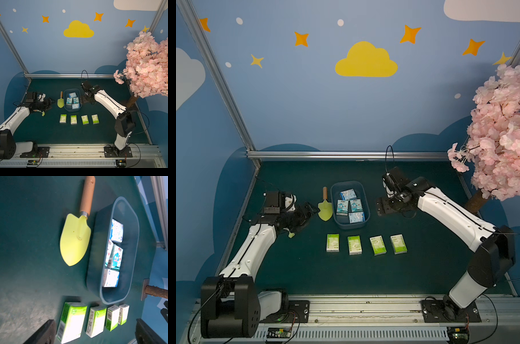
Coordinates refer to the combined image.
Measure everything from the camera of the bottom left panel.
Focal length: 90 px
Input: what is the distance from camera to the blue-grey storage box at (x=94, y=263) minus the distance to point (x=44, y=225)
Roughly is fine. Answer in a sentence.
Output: My estimate is 45mm.
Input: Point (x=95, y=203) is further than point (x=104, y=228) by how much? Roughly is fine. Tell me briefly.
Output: 38mm more distance.
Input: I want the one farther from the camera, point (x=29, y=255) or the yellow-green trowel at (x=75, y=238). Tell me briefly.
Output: the yellow-green trowel at (x=75, y=238)
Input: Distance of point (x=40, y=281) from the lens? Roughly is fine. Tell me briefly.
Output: Around 183mm.
